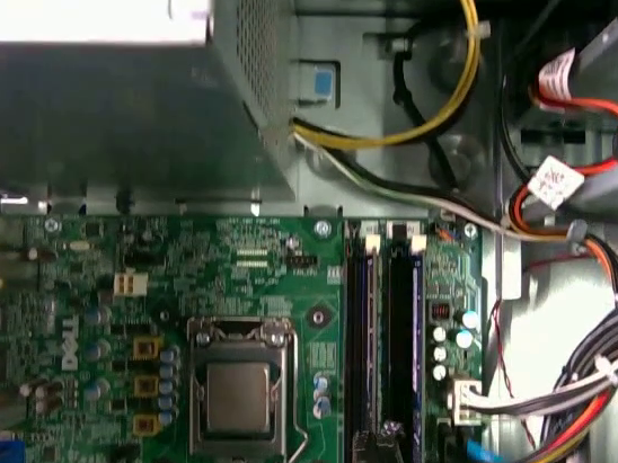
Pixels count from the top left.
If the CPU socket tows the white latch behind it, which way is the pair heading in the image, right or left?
left
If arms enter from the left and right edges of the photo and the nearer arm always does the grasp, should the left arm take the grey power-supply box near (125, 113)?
yes
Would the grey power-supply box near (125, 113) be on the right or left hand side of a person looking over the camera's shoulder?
left
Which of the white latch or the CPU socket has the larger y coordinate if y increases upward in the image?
the white latch
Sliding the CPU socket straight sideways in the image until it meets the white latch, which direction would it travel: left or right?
right
